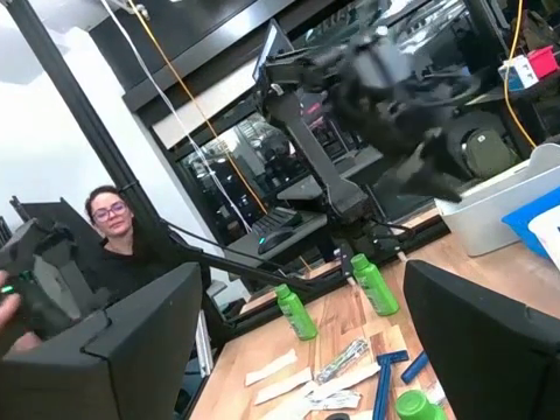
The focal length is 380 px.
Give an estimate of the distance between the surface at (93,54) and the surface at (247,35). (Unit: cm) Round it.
144 cm.
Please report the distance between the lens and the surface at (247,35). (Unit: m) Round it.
3.47 m.
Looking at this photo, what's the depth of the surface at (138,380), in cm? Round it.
7 cm.
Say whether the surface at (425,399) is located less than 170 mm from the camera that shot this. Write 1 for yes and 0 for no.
0
